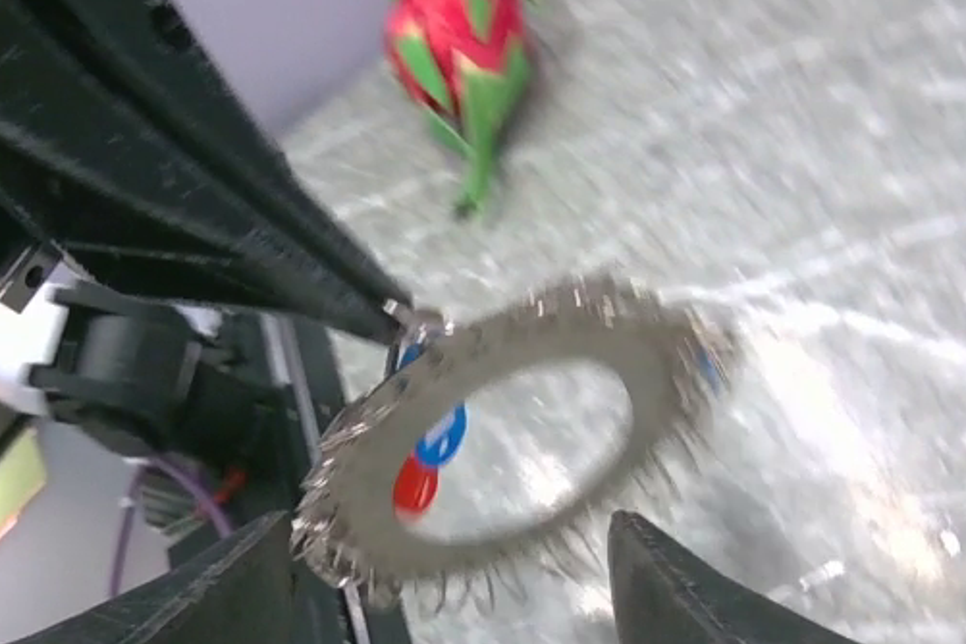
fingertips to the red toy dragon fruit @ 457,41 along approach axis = 392 mm
